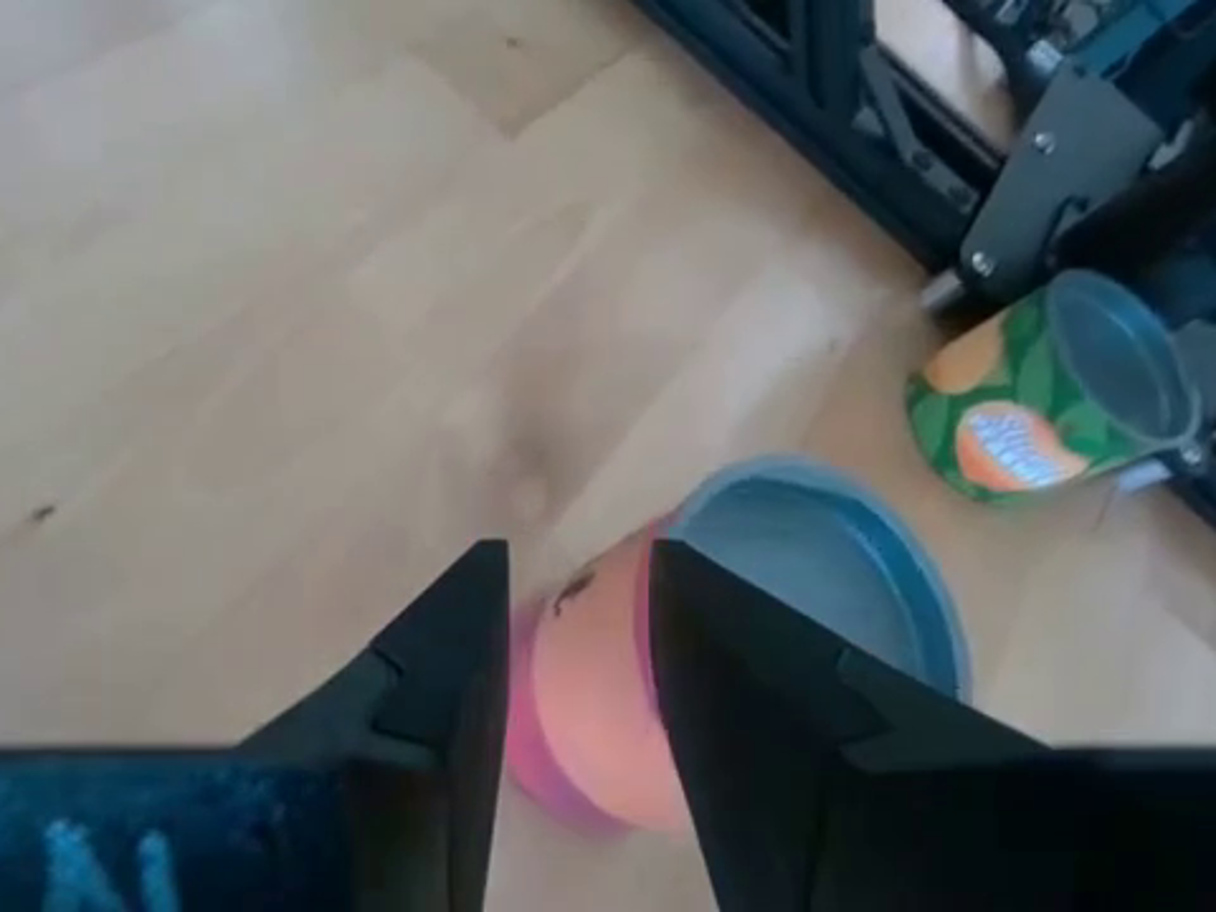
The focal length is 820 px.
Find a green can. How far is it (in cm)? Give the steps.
Location: (1055, 396)
Edge pixels: (1006, 311), (1086, 478)
Span in pixels = sqrt((1086 - 1006)**2 + (478 - 311)**2) = 185 px
True span ~ 6.0 cm
Distance from the camera = focal length * true span / span in pixels = 820 * 6.0 / 185 = 26.6 cm
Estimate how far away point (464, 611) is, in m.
0.084
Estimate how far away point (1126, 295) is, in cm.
27.5
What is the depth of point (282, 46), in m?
0.265
